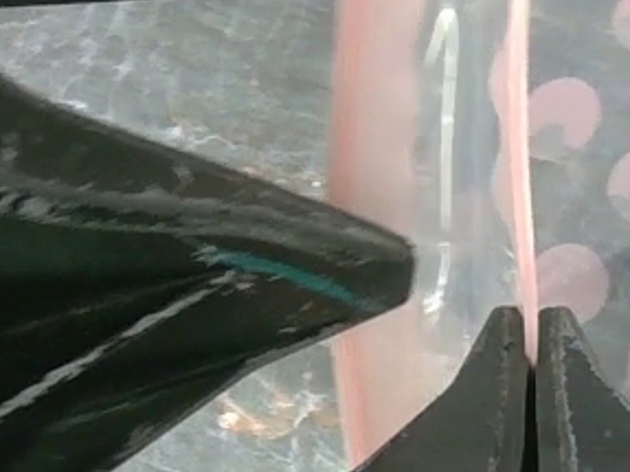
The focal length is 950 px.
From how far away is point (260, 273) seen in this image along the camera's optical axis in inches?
5.30

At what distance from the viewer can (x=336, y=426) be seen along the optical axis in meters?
0.31

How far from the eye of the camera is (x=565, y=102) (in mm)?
301

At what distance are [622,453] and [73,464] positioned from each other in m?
0.08

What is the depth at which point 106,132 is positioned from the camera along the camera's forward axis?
11.3cm

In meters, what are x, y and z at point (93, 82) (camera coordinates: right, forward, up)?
(-0.079, 0.379, 0.057)

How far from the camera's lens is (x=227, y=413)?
32.6cm

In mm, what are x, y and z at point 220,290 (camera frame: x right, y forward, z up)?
(-12, 134, -7)

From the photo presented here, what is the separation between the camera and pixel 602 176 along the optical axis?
29.0 centimetres

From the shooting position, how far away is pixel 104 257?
12.0cm

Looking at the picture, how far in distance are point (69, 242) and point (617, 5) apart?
0.775 feet

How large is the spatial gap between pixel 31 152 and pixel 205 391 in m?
0.06

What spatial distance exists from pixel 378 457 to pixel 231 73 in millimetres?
280

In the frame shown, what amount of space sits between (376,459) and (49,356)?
5.4cm

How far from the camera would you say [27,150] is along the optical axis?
0.329 feet

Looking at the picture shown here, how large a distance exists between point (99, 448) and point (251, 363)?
23mm

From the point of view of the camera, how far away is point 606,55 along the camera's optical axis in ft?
0.98

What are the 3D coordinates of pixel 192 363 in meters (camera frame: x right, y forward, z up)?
(-0.016, 0.143, -0.018)
